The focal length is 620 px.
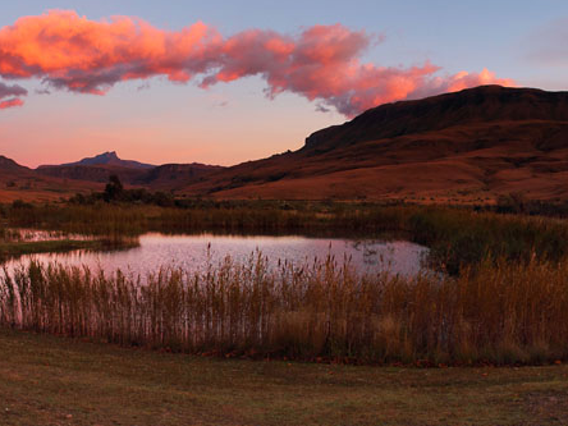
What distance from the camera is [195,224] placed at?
46944 millimetres

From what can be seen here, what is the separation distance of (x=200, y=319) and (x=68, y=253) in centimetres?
1616

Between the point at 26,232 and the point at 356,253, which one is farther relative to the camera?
the point at 26,232

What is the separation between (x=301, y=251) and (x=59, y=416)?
79.4ft

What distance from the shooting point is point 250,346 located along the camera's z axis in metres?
13.3

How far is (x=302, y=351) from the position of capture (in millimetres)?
12900

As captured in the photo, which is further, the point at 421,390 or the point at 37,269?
the point at 37,269

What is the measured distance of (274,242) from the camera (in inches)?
1416

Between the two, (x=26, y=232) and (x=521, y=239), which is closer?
(x=521, y=239)

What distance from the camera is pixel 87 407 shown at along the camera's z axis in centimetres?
777

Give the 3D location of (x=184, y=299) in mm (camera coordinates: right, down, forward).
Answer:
(-2328, 2028, 14331)

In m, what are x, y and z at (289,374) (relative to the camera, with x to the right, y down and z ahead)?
(0.08, 2.89, 11.29)

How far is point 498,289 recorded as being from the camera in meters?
13.5

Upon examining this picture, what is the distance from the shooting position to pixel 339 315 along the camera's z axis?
43.4 feet

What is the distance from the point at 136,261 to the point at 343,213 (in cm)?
2807

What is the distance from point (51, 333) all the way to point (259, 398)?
24.6 ft

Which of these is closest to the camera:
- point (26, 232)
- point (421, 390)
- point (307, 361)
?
point (421, 390)

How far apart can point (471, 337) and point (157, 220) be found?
3582cm

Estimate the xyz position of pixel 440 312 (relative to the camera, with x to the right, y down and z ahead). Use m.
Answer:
(3.26, 2.09, 13.52)

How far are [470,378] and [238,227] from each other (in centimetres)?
3663

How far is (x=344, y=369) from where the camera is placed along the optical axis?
11752mm

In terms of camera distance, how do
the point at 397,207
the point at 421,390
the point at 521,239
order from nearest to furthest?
the point at 421,390
the point at 521,239
the point at 397,207

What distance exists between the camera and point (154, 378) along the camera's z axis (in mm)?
10283
